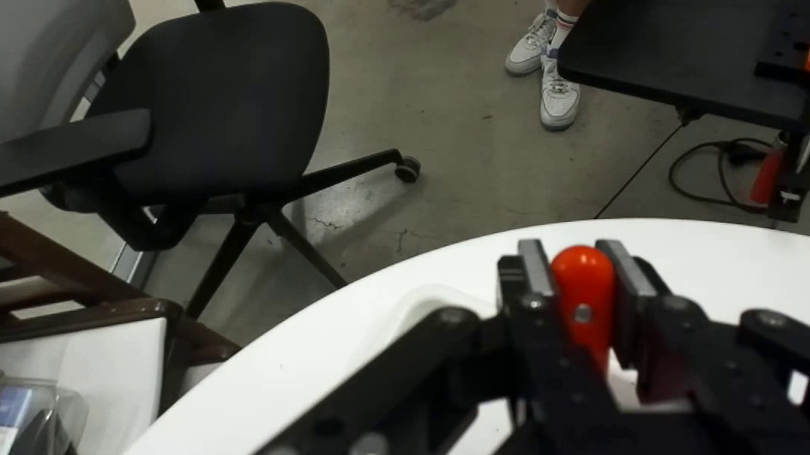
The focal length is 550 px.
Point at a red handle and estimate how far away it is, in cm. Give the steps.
Position in the image: (584, 294)
Opposite edges: (577, 245), (606, 367)
Size in the image = sqrt((606 - 577)**2 + (367 - 245)**2) = 125 px
Physical size ~ 3.4 cm
Distance = focal length * physical size / size in the image = 550 * 3.4 / 125 = 15.0 cm
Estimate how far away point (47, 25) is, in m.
0.97
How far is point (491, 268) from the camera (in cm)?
45.2
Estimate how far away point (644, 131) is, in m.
1.46
